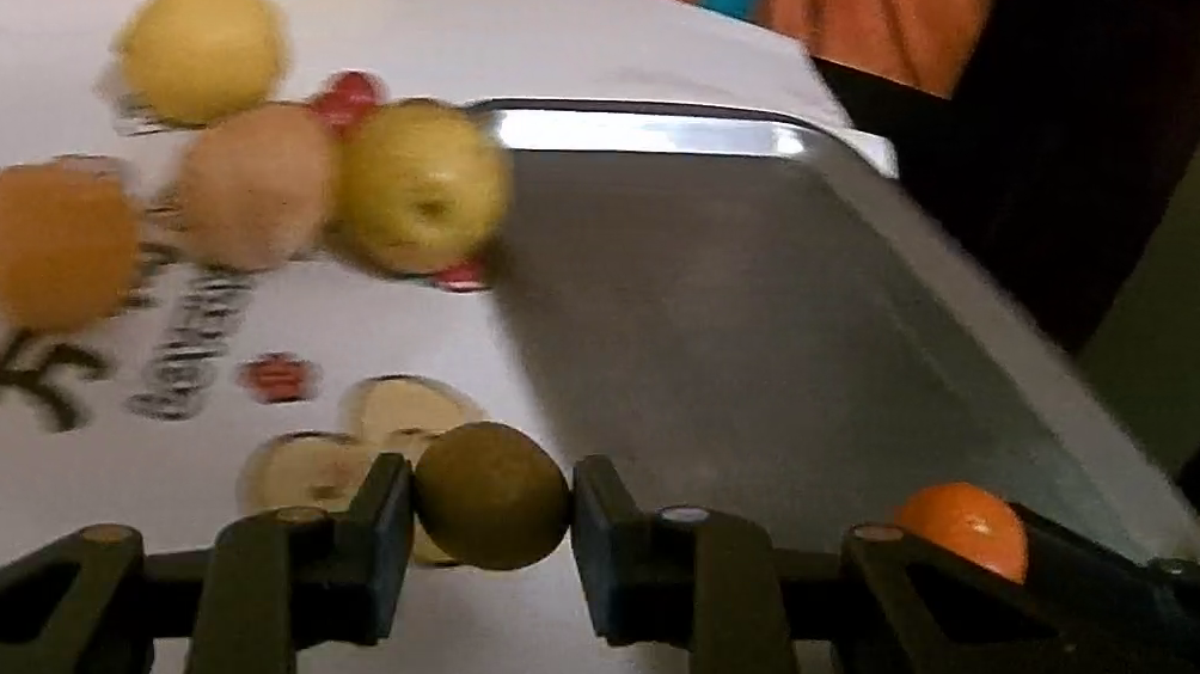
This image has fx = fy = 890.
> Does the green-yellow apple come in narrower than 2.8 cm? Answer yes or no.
No
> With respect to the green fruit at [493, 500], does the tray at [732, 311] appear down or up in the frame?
Up
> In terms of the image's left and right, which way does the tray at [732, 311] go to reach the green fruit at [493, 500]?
Left
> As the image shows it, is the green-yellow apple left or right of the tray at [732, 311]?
Left
